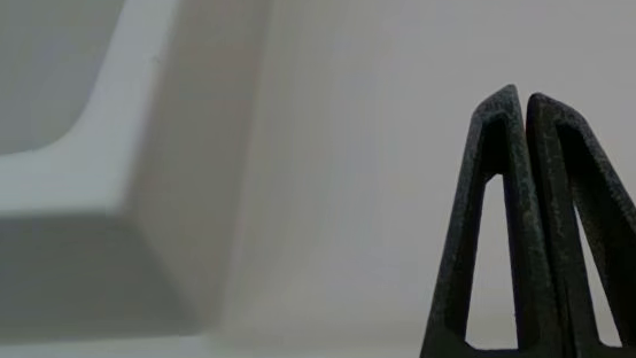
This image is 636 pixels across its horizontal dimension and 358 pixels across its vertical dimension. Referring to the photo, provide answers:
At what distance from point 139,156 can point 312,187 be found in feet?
0.267

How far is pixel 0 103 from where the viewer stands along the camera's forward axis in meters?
0.344

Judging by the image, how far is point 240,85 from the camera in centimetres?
25.7

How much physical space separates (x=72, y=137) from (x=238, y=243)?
0.236 feet

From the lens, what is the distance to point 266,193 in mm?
252

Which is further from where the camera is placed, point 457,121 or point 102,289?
point 457,121

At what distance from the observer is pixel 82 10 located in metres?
0.367

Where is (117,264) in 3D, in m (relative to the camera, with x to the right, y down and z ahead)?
(-0.045, 0.020, 0.188)

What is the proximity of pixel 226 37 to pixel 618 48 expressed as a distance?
14.0cm

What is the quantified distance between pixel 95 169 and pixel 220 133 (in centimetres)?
6.3

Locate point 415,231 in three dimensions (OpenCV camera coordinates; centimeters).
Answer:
(3.1, 1.6, 23.2)

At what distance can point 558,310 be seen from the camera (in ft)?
0.264

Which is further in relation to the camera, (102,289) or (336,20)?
(336,20)

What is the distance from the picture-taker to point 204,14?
22.3 cm

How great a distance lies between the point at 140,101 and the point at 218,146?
4.8cm

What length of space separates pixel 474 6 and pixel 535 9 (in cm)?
2.4

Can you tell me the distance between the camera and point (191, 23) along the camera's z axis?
0.212 meters

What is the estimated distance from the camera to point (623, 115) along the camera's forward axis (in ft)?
0.791

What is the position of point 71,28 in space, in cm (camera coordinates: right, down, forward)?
(-10.9, -6.9, 36.3)

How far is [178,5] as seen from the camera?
0.205 m
